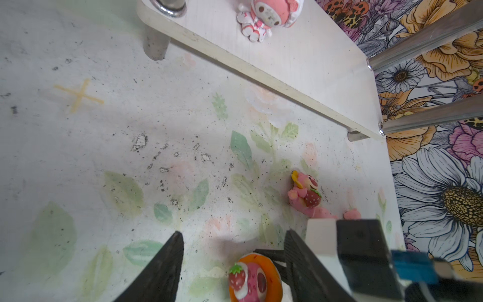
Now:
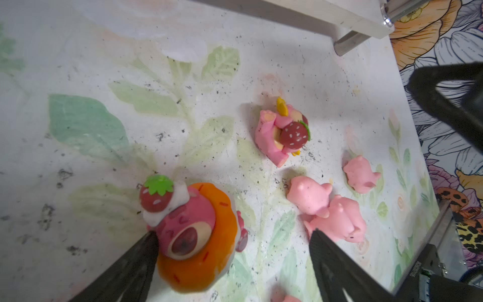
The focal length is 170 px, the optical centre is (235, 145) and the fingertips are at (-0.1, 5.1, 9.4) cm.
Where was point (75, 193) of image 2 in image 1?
[233, 175]
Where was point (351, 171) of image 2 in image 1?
[348, 217]
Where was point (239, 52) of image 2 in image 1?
[298, 127]
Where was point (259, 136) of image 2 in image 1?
[301, 175]
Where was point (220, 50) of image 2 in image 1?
[291, 124]
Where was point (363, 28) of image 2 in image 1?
[365, 132]
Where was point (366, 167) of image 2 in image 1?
[358, 217]
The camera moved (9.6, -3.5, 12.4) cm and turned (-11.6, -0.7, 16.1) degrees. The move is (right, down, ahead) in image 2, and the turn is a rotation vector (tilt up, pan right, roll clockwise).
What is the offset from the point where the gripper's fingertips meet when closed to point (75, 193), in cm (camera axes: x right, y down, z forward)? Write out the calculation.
Same point in image 1: (233, 175)
Lens distortion: small
Corrected for the turn = (233, 175) rotated by (11.6, 0.7, -16.1) degrees = (239, 140)
Shift in x = 239 - 75 = 164 px
Pixels from centre = 239 - 235 = 4 px
Depth = (focal length * move right - pixels from centre * move ahead) / shift = (170 * 9.6 - 4 * 12.4) / 164 = (1632 - 49.6) / 164 = 1582.4 / 164 = 9.6 cm
Right of the camera = (x - centre x) * depth / focal length = (75 - 235) * 9.6 / 170 = -9.0 cm
Down from the camera = (y - centre y) * depth / focal length = (193 - 145) * 9.6 / 170 = 2.7 cm
From the fingertips = (right, down, depth) - fingertips = (-9.0, 2.7, 9.6) - (-0.1, 5.1, 9.4) = (-8.9, -2.4, 0.2) cm
Would closing now pinch that exact spot? no
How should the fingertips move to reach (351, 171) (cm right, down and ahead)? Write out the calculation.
Same point in image 1: (348, 217)
Lens distortion: small, but non-square pixels can throw off triangulation
Estimated depth ≈ 22.2 cm
Right of the camera ≈ 15.3 cm
Down from the camera ≈ 3.2 cm
From the fingertips = (right, down, depth) - fingertips = (15.3, 3.2, 22.2) - (-0.1, 5.1, 9.4) = (15.4, -1.9, 12.8) cm
Would closing now pinch that exact spot? no
